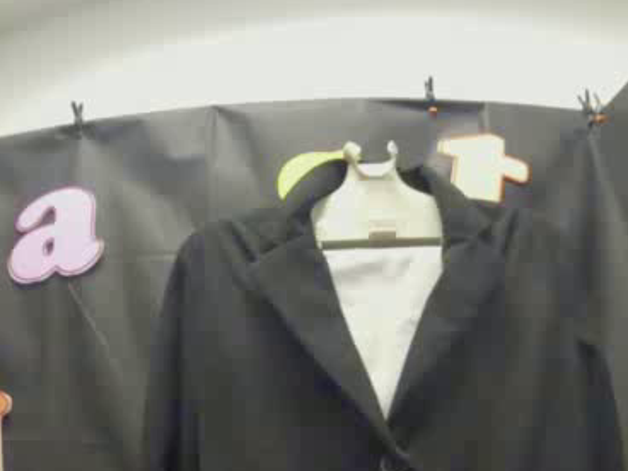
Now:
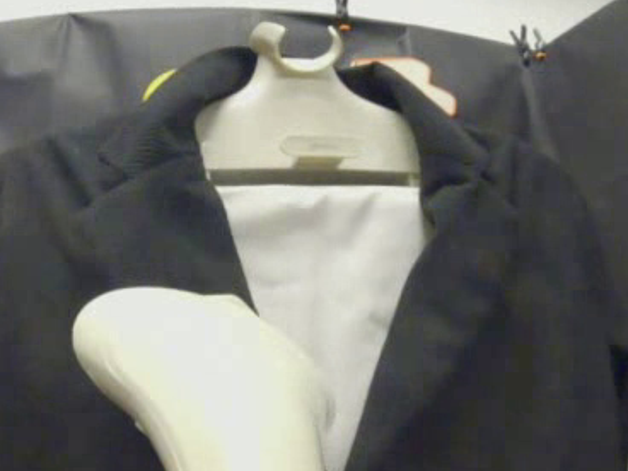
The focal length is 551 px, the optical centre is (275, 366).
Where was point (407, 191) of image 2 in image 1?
[434, 249]
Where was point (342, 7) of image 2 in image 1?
[429, 91]
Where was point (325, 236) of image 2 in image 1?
[384, 277]
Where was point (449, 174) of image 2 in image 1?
[456, 237]
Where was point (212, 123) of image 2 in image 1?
[322, 211]
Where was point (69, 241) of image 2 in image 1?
[245, 284]
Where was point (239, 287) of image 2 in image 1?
[336, 309]
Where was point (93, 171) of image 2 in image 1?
[255, 242]
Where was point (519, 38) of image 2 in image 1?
[585, 102]
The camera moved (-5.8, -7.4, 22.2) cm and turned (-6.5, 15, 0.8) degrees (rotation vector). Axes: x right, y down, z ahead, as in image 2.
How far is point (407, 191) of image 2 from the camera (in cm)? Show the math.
Match in image 1: (434, 249)
Lens distortion: too large to triangulate
Depth by eye ≈ 29.0 cm
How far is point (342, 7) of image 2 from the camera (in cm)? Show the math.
Match in image 1: (429, 91)
Lens distortion: too large to triangulate
Depth by eye ≈ 79.5 cm
